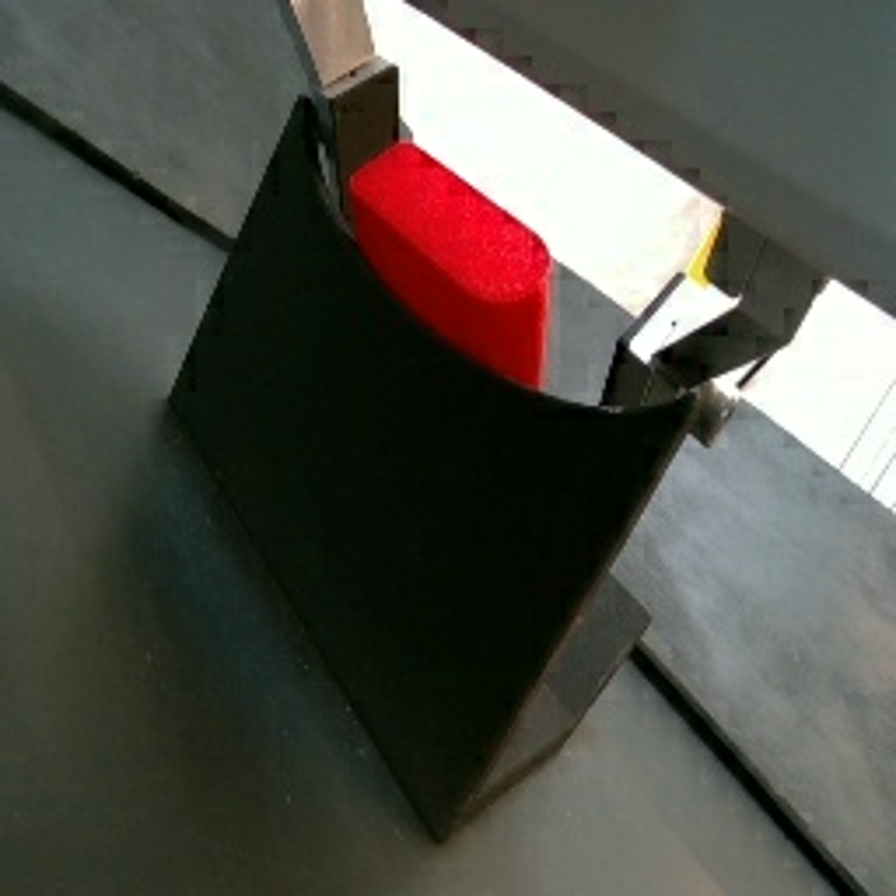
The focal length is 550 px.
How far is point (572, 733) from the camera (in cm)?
16.9
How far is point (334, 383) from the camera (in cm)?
12.7
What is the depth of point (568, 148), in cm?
60.4
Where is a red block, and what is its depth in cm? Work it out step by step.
Location: (467, 267)
Opposite edges: (350, 182), (544, 325)
Size in the image = sqrt((544 - 350)^2 + (325 - 182)^2) = 241 px
True size ≈ 5.3 cm
Distance = focal length * true size / size in the image = 550 * 5.3 / 241 = 12.1 cm
